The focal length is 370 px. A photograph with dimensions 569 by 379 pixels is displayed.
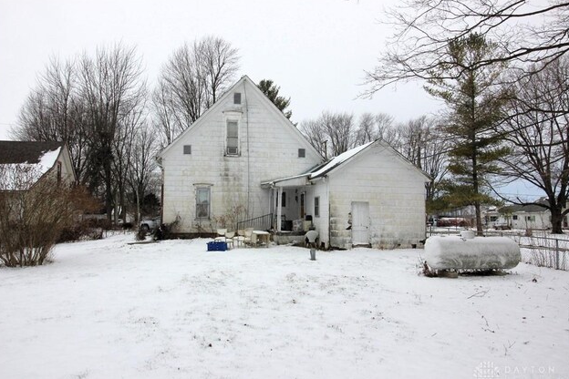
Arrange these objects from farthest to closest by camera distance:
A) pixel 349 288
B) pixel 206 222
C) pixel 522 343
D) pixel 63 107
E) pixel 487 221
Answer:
pixel 487 221 > pixel 63 107 > pixel 206 222 > pixel 349 288 > pixel 522 343

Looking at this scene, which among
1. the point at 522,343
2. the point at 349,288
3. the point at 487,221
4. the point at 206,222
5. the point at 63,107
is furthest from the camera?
the point at 487,221

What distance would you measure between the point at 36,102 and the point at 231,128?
1184 inches

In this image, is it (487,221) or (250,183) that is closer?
(250,183)

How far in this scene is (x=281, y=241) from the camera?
17381 millimetres

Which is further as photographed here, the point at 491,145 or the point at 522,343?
the point at 491,145

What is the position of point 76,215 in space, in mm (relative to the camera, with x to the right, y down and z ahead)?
(-7548, 941, 13208)

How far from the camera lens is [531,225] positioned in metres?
55.4

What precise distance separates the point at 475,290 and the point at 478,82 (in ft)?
15.4

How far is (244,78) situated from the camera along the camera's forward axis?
20309mm

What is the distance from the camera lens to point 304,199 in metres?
19.6

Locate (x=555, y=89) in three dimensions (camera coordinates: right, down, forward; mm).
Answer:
(4593, -1691, 6225)

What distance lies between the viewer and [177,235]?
1938 cm

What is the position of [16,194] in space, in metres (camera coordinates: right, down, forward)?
(-7.83, 0.15, 10.66)

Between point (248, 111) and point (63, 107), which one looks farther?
point (63, 107)

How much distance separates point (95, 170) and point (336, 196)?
100 feet

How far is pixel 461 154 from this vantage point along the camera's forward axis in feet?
73.7

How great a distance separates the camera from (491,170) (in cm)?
2197

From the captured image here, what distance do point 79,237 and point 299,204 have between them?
1344 cm

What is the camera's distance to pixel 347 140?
5495cm

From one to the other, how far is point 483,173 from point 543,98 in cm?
1723

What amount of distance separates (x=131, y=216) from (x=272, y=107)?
35.3m

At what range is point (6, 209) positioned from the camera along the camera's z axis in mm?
10566
